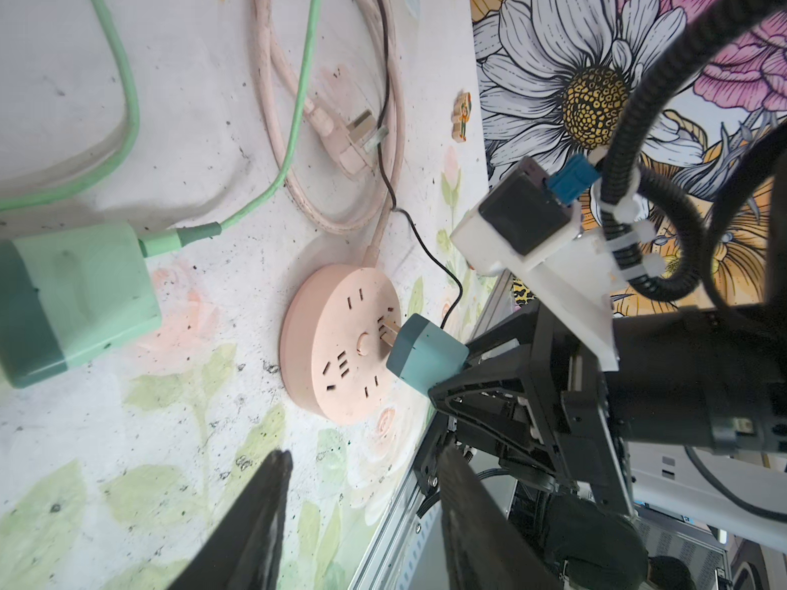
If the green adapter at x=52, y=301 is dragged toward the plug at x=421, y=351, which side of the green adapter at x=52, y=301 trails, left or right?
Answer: left
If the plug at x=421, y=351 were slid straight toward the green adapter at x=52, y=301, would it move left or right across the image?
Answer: left
